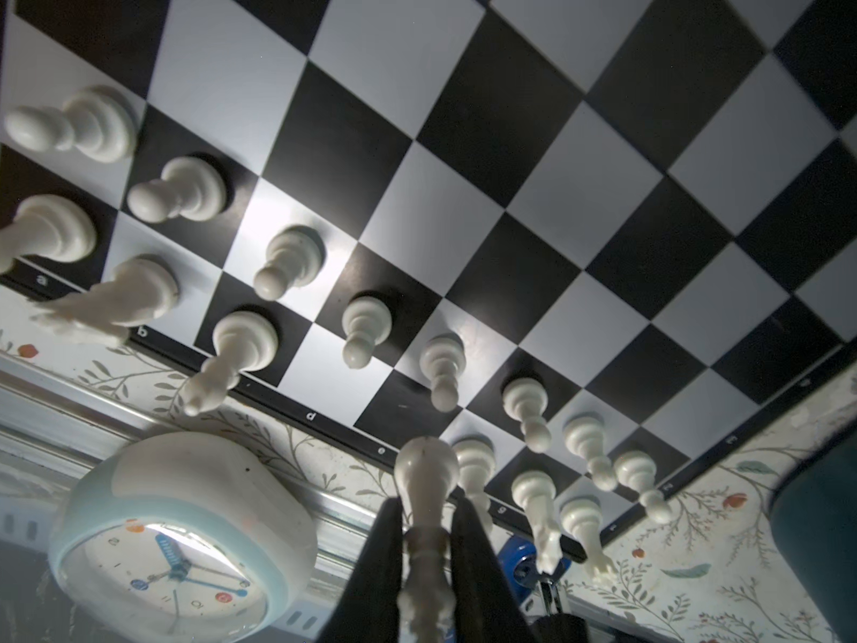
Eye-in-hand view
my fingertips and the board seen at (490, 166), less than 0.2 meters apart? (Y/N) Y
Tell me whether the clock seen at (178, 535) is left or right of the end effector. left
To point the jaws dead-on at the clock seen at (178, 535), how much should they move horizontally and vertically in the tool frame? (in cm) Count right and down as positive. (-10.2, 5.6)
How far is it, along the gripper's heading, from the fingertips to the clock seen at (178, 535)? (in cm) 3.4
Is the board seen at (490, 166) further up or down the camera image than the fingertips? up
